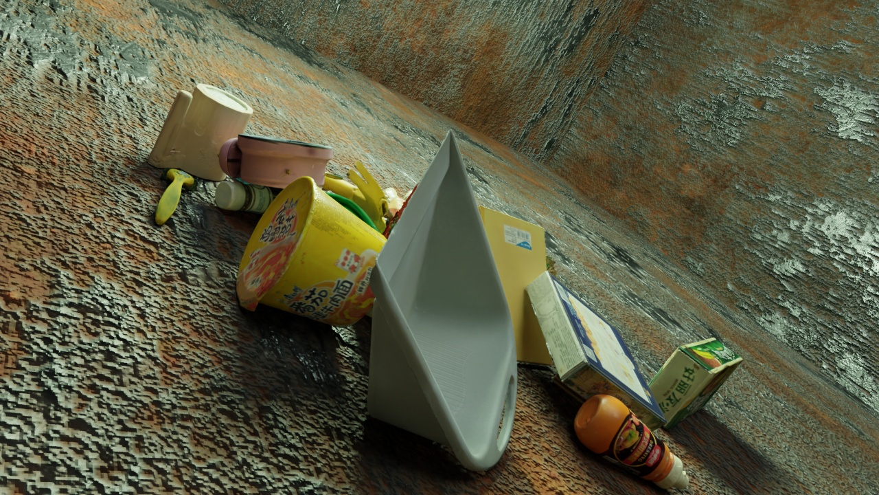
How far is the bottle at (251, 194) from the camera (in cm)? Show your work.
Edges: (215, 189), (273, 200)
True span ≈ 7.9 cm
Span in pixels = √((273 - 215)² + (200 - 189)²) = 59 px
Focal length ≈ 630 px
Distance from the camera = focal length × true span / span in pixels = 630 × 7.9 / 59 = 84.4 cm
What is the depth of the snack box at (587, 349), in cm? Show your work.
Edges: (530, 282), (664, 423)
True span ≈ 25.9 cm
Span in pixels = √((664 - 530)² + (423 - 282)²) = 195 px
Distance from the camera = focal length × true span / span in pixels = 630 × 25.9 / 195 = 83.7 cm
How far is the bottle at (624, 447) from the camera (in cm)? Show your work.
Edges: (585, 401), (682, 489)
True span ≈ 15.3 cm
Span in pixels = √((682 - 585)² + (489 - 401)²) = 131 px
Distance from the camera = focal length × true span / span in pixels = 630 × 15.3 / 131 = 73.6 cm
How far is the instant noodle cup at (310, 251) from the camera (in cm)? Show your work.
Edges: (312, 178), (285, 311)
True span ≈ 13.9 cm
Span in pixels = √((312 - 285)² + (311 - 178)²) = 136 px
Distance from the camera = focal length × true span / span in pixels = 630 × 13.9 / 136 = 64.4 cm
